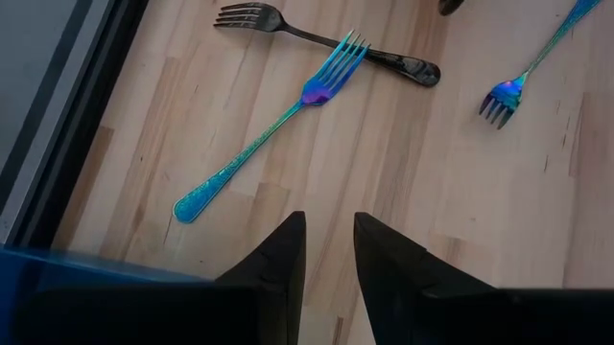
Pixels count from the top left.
Relative to the camera, the bench located at (413,172) sits at a depth of 24.2 centimetres.
Measured from the camera, the dark grey fork located at (326,40) is 26.5 centimetres away.
The distance between the lens and pixel (73,70) is 26.7 centimetres.
From the lens, the blue fork located at (273,129) is about 25.7 centimetres away.
